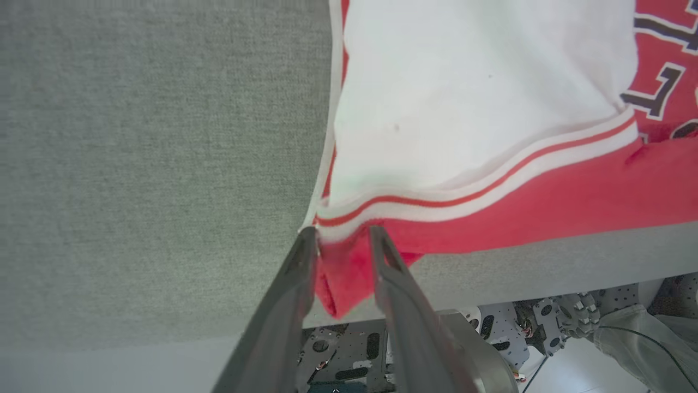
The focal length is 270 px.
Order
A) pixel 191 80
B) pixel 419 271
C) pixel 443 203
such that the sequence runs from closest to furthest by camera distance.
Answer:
1. pixel 191 80
2. pixel 443 203
3. pixel 419 271

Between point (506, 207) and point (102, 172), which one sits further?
point (506, 207)

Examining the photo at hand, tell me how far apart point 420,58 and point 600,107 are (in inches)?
3.63

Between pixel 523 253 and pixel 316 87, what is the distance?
15.9 centimetres

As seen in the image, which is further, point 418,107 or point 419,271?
point 419,271

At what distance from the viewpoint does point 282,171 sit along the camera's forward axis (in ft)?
0.394

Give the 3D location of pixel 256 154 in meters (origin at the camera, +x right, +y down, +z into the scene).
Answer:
(-0.041, -0.015, 0.115)

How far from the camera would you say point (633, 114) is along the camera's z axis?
4.70 inches

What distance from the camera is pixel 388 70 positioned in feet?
0.335

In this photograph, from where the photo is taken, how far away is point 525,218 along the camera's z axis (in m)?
0.140

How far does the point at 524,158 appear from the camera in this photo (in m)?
0.126

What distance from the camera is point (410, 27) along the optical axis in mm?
97

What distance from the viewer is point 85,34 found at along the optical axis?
0.090m

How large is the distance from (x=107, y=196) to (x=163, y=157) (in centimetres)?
3.4

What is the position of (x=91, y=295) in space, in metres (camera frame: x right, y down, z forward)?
(-0.141, 0.058, 0.133)

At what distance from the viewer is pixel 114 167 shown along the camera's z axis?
0.108 m

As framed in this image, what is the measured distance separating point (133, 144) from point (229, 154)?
3.9 cm

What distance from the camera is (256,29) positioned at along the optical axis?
9.9 cm

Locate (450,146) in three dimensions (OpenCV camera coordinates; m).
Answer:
(0.045, -0.019, 0.118)

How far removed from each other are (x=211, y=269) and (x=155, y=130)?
2.92 inches

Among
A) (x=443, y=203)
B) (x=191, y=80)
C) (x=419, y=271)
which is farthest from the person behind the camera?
(x=419, y=271)

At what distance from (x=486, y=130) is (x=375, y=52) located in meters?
0.061

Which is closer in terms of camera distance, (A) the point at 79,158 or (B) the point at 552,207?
(A) the point at 79,158
